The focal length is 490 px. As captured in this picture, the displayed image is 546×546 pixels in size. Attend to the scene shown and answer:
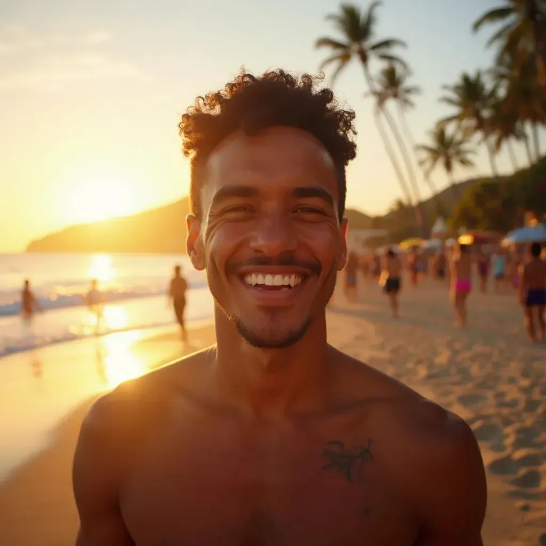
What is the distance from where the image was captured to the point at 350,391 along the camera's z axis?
6.07ft

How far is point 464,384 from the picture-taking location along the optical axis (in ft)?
19.0

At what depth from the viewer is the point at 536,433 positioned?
4090mm

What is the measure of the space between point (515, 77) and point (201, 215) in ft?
101

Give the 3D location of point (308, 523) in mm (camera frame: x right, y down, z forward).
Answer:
(117, 828, 1606)

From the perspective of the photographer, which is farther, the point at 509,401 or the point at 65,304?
the point at 65,304

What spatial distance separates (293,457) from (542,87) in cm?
3291

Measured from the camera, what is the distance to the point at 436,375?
637 cm

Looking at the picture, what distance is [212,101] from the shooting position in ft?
6.00

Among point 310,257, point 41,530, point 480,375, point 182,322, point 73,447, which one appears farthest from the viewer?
point 182,322

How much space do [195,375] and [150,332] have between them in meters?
11.5

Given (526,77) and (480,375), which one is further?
(526,77)

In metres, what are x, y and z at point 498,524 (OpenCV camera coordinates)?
(1.31, 1.46, 2.83)

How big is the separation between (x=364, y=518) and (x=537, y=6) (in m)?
31.5

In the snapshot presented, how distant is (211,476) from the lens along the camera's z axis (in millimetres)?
1690

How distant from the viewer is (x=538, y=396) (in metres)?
5.13

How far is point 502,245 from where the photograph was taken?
75.4 feet

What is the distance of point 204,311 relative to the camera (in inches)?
713

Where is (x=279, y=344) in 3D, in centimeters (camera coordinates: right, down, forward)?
(2, 23, 154)

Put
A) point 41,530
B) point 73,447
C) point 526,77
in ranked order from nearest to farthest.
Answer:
1. point 41,530
2. point 73,447
3. point 526,77

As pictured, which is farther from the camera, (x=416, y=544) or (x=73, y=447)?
(x=73, y=447)

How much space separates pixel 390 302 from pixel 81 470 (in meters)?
13.6

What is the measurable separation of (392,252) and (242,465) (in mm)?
11610
